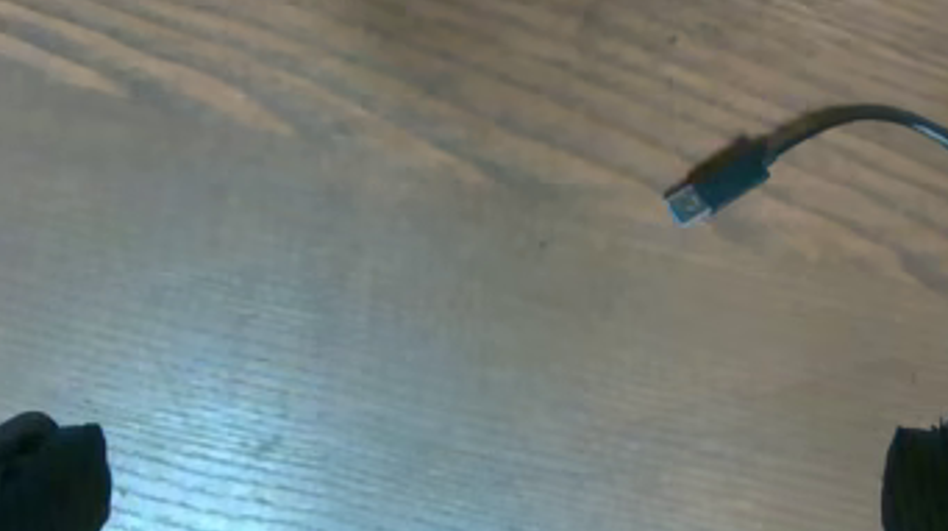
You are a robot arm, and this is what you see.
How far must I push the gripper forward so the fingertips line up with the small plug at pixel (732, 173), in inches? 9.4 inches
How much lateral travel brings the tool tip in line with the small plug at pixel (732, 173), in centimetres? 8.9 centimetres right
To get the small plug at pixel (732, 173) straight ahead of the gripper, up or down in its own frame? down
